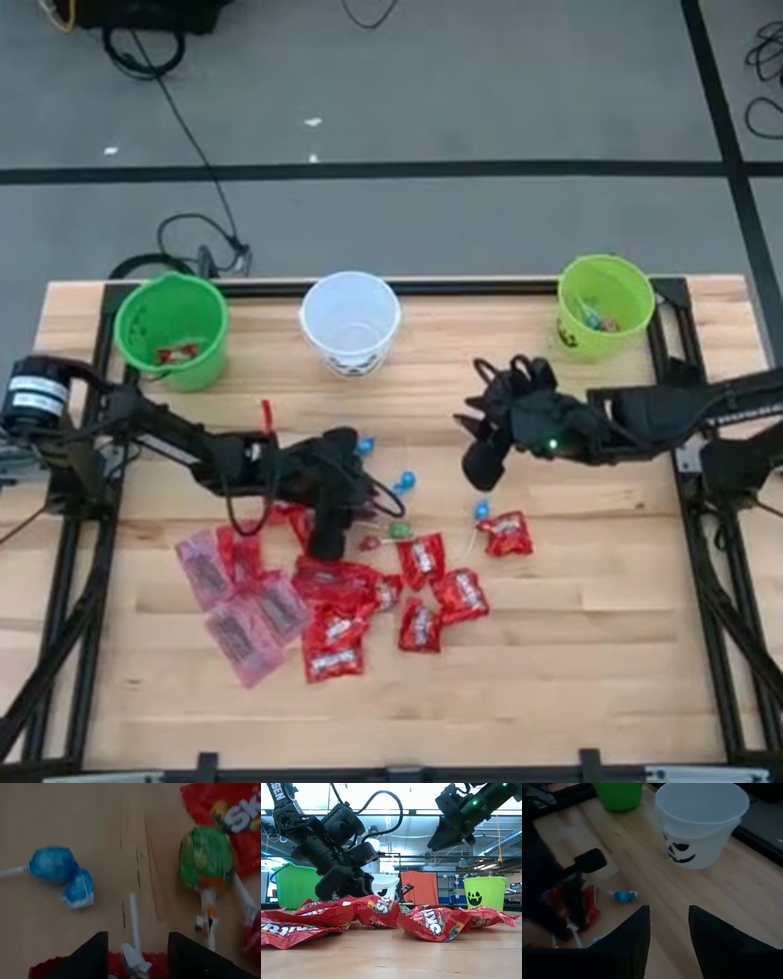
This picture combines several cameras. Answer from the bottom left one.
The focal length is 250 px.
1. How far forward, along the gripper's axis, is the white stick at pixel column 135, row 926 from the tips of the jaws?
14 mm
